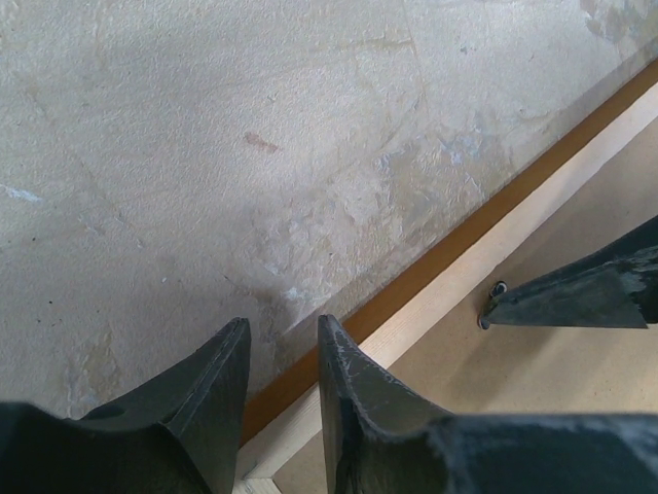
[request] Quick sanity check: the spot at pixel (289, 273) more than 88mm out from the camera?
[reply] yes
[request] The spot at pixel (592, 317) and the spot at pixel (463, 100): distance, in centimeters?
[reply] About 10.4cm, straight-line.
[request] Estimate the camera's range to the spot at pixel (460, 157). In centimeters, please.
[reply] Its depth is about 19.4cm.
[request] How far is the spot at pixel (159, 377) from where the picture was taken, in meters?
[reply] It's 0.089m away.
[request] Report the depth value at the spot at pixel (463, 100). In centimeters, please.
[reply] Around 19.4cm.
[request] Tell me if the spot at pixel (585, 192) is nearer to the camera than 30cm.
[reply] yes
